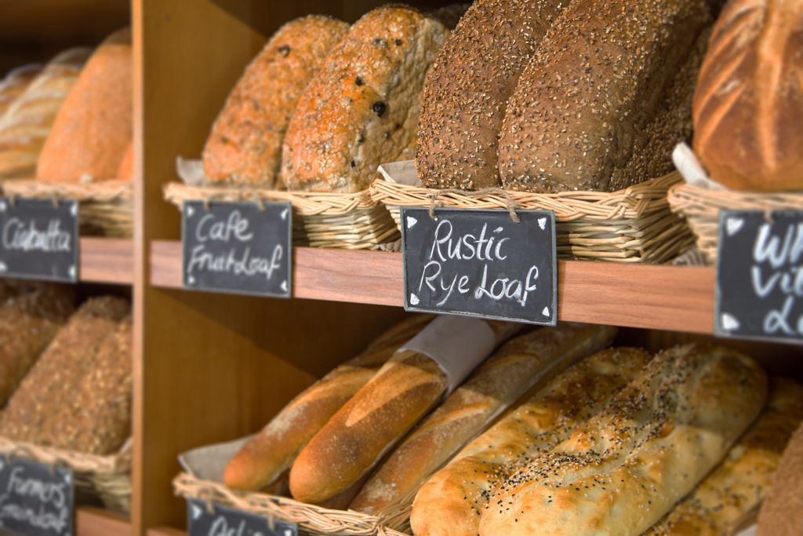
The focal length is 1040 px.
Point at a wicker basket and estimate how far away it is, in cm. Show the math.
Location: (575, 218)
Opposite edges: (371, 191), (692, 235)
Size in the image = √((692 − 371)² + (235 − 191)²) = 324 px
Real size ≈ 26.7 cm
Distance = focal length × real size / size in the image = 1040 × 26.7 / 324 = 85.7 cm
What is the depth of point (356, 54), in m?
1.007
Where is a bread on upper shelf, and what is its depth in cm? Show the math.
Location: (94, 118)
Opposite edges: (68, 180), (129, 28)
Size in the image = √((129 − 68)² + (180 − 28)²) = 164 px
Real size ≈ 20.1 cm
Distance = focal length × real size / size in the image = 1040 × 20.1 / 164 = 127.5 cm
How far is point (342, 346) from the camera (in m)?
1.119
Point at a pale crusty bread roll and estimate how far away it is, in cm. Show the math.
Location: (478, 407)
Opposite edges: (351, 508), (604, 326)
Size in the image = √((604 − 351)² + (508 − 326)²) = 312 px
Real size ≈ 31.9 cm
Distance = focal length × real size / size in the image = 1040 × 31.9 / 312 = 106.3 cm
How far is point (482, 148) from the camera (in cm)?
90.8
